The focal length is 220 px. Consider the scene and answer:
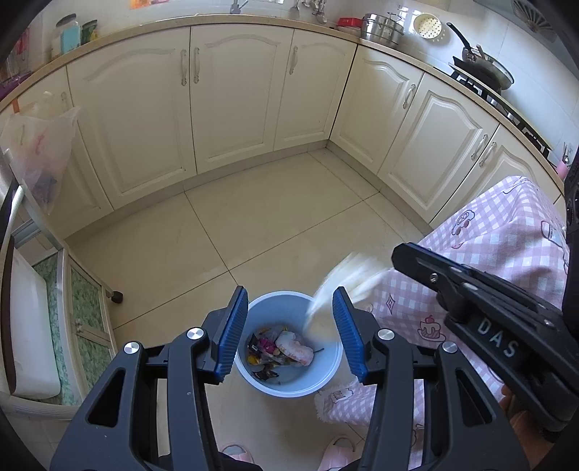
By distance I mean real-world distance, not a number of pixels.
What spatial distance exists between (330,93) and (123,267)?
131.5 cm

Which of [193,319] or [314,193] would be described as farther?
[314,193]

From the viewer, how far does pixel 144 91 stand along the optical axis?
51.1 centimetres

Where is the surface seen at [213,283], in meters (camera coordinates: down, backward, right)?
(0.167, -0.755, -0.273)

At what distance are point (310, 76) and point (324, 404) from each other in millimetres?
1269

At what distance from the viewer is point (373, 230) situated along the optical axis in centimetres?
103.9

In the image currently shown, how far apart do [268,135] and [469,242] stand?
103.3 cm

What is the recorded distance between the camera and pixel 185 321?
65.2cm

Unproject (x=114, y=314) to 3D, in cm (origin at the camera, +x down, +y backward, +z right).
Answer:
(28.3, -59.0, -63.9)

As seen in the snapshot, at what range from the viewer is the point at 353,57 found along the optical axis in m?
0.89

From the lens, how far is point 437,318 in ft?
0.78

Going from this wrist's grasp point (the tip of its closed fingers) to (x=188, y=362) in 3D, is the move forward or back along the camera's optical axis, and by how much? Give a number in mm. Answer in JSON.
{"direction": "back", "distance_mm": 71}

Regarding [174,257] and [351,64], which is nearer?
[174,257]

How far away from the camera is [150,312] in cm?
63.9

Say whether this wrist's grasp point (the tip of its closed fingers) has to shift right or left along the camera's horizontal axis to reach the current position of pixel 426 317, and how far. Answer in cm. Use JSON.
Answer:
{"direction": "right", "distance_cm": 19.0}

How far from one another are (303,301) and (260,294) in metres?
0.28

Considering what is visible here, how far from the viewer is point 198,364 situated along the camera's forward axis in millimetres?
63

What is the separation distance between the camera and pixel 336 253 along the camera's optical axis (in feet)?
3.03

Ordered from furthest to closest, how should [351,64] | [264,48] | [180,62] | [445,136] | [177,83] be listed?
[351,64], [445,136], [264,48], [177,83], [180,62]

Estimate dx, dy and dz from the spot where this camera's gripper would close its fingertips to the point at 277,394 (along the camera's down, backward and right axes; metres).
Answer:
(0.282, -0.236, -0.025)

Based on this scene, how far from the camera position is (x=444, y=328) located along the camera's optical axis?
0.23 m

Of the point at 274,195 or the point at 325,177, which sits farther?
the point at 325,177

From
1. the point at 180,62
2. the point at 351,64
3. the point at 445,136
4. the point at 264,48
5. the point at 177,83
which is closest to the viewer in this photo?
the point at 180,62

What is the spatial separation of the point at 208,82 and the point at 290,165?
26.81 inches

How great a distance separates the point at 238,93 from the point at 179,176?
446 mm

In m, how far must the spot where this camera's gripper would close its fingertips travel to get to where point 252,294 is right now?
0.66

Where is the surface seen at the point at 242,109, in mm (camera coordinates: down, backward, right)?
(-543, -836, -202)
